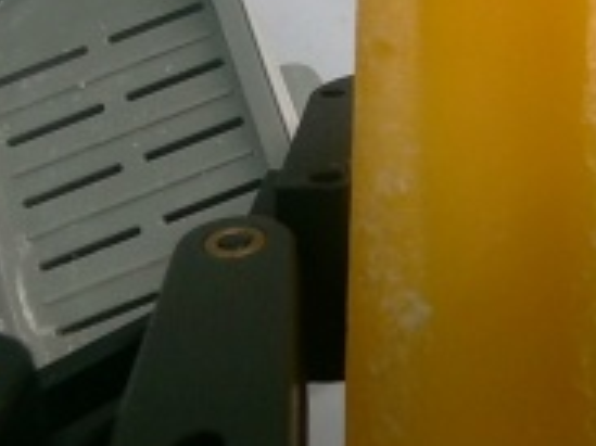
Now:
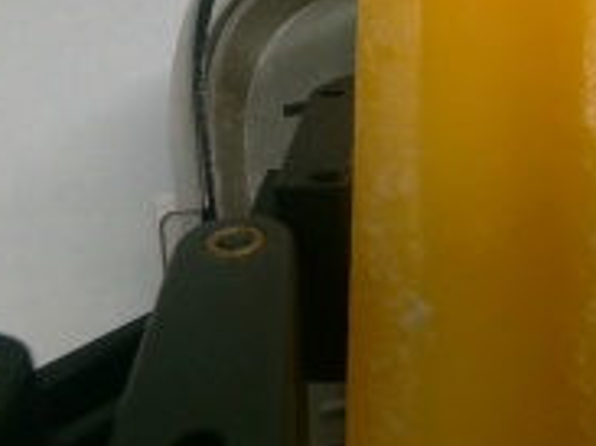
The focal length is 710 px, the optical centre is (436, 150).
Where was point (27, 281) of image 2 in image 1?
out of view
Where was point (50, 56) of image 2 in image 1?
out of view
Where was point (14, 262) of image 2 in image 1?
out of view
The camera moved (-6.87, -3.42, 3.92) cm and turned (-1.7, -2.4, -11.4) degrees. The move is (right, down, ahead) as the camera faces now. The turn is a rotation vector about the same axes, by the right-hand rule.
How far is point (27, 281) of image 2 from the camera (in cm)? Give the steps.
Same point in image 1: out of view, so can't triangulate
Estimated depth ~ 14.7 cm
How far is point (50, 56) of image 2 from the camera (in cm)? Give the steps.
Same point in image 1: out of view, so can't triangulate
Estimated depth ~ 15.8 cm
